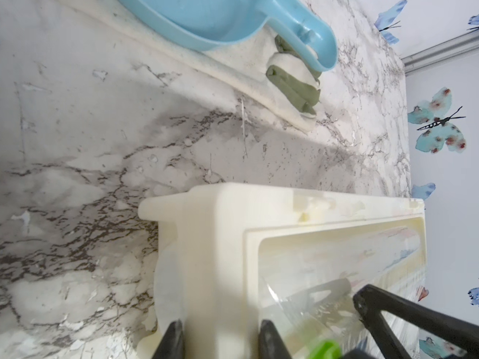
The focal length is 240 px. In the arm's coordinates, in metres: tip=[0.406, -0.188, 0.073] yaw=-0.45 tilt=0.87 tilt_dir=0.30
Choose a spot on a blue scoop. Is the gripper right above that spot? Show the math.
Blue scoop: at (207, 9)
Where the gripper would land: (145, 293)
Error right in the picture ≈ 0.032 m
Error up in the picture ≈ 0.170 m
Picture right, in the arm's axes = (cos(yaw), sin(yaw)) = (cos(-0.45), sin(-0.45)) = (0.900, -0.435)
Picture up, in the arm's axes = (-sin(yaw), cos(yaw)) = (0.435, 0.900)
Move = error right × picture right + error up × picture up = 0.032 × (0.900, -0.435) + 0.170 × (0.435, 0.900) = (0.103, 0.139) m
Goal = tip + move = (0.406, -0.188) + (0.103, 0.139) = (0.509, -0.049) m
Length of the move = √(0.103² + 0.139²) = 0.173 m
Lined up (within 0.02 m)? 0.173 ≥ 0.02, so no
